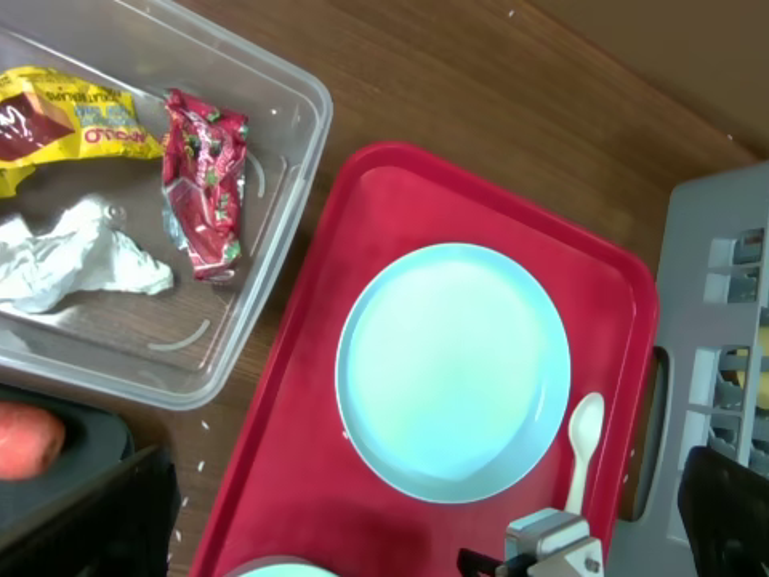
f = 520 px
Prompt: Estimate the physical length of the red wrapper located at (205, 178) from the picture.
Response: Approximately 109 mm

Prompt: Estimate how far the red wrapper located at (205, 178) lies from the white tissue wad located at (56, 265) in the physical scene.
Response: Approximately 97 mm

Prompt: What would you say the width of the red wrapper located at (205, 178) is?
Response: Approximately 46 mm

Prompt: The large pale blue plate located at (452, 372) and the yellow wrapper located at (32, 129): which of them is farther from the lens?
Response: The large pale blue plate

